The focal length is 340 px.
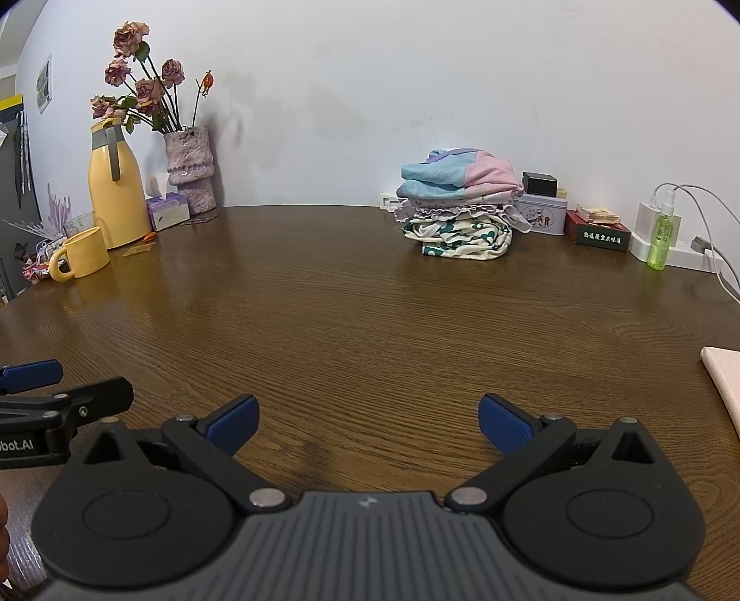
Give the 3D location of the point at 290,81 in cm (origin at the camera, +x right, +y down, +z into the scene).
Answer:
(-17.8, -51.8, 62.7)

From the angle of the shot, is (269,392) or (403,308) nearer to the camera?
(269,392)

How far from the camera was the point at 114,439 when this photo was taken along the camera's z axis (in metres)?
0.064

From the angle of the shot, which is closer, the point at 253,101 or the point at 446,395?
the point at 446,395

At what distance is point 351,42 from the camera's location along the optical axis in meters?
0.540

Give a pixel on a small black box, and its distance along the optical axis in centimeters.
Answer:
[539, 184], 50.1 centimeters

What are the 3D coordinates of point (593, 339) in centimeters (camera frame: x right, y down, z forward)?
(20.3, 2.3, 26.7)

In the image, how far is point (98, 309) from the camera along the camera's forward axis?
0.374 metres

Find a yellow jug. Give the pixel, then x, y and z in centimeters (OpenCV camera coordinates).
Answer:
(115, 204), at (-56.4, -24.4, 58.5)

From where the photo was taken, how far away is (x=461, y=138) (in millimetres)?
568

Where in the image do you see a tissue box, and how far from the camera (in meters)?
[167, 210], 0.701 meters

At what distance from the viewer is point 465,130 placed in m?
0.558

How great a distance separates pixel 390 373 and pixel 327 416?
59 millimetres

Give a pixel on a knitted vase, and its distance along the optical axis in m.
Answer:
(190, 171), 0.736 m

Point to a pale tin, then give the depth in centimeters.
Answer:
[541,213], 50.6 centimeters

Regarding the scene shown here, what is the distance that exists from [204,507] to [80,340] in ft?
1.366

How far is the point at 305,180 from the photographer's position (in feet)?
2.429

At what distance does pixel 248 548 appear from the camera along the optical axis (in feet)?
0.128

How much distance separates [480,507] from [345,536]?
0.078 ft

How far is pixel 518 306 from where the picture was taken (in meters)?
0.323

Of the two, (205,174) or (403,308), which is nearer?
(403,308)

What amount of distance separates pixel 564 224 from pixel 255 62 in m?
0.759
